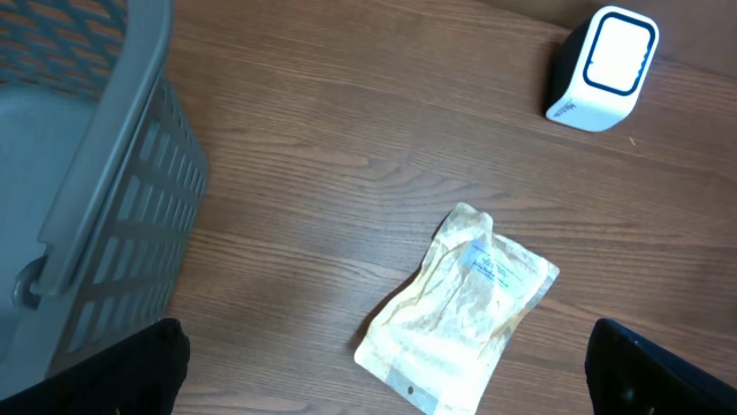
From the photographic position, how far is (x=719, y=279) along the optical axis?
0.50 meters

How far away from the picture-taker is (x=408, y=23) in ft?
1.61

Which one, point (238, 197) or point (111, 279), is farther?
point (238, 197)

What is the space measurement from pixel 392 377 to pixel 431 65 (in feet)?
1.25

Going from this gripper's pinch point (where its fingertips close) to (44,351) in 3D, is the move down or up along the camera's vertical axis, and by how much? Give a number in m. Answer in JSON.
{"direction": "down", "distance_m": 0.028}

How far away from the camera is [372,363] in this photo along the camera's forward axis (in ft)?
1.30

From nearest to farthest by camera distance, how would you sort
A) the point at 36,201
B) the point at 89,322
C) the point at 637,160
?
1. the point at 89,322
2. the point at 36,201
3. the point at 637,160

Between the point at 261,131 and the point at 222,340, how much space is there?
0.24m

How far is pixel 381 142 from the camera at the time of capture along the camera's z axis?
462 mm

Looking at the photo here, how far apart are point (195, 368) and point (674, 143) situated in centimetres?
68.3

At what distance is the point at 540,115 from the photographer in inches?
19.63

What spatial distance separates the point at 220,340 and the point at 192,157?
202 mm

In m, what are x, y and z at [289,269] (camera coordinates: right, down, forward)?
(-0.092, 0.069, 0.425)

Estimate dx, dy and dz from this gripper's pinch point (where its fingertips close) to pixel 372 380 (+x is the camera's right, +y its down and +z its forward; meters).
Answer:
(0.003, 0.161, 0.327)

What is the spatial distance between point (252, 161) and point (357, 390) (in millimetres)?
286

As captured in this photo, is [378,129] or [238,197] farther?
[378,129]

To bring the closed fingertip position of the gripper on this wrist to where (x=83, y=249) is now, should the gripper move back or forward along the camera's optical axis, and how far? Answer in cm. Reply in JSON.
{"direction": "forward", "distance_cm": 7.2}

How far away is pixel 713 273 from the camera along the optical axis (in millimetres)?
504

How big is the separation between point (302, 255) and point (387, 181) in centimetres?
13.4

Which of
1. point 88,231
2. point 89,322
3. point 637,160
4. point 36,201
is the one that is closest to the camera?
point 88,231

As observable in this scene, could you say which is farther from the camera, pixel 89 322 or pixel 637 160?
pixel 637 160

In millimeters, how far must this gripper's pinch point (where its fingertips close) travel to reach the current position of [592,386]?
52

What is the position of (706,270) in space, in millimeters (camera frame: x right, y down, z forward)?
(458, 84, 504)

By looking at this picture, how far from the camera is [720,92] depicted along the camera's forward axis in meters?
0.55

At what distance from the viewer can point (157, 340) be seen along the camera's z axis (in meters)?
0.09

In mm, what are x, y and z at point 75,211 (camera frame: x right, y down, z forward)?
(-125, 1, 156)

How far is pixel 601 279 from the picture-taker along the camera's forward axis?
47.9 centimetres
